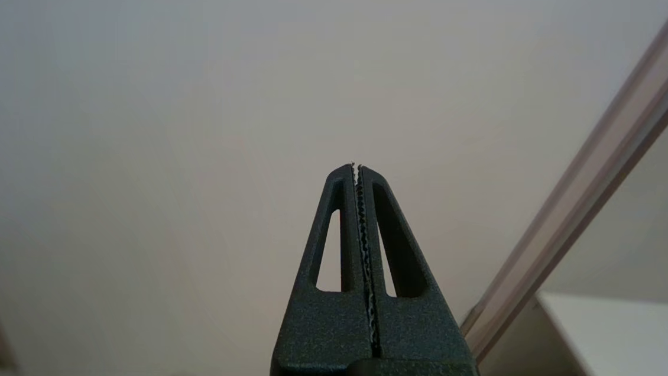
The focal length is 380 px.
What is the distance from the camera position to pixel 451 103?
0.515 m

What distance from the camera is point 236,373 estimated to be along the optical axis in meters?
0.826

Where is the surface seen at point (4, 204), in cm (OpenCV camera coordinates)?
(-46.7, 2.3, 51.4)

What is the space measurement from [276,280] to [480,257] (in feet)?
1.217

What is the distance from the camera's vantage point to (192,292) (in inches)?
25.96

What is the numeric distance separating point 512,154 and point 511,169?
29 mm

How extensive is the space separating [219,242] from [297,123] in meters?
0.239

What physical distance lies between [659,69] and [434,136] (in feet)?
0.969

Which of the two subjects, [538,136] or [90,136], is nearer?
[90,136]

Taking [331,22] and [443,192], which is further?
[443,192]

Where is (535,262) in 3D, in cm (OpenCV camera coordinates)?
(36.5, 13.6, 69.9)

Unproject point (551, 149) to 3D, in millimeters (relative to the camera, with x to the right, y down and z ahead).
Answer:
(323, -58, 577)

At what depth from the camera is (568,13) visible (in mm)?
466

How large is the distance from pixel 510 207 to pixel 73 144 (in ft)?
2.145

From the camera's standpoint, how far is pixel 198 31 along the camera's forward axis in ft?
1.389

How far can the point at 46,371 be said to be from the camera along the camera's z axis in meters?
0.738

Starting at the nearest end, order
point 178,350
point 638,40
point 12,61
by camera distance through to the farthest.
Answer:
point 12,61 → point 638,40 → point 178,350

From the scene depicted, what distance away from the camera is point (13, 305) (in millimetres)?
625

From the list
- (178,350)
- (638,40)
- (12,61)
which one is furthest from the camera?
(178,350)

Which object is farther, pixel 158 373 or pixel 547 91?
pixel 158 373

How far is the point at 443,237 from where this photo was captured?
2.156 feet

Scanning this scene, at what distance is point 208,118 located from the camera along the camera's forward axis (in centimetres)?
48.3

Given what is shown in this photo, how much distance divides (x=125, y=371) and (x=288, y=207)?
0.553 meters
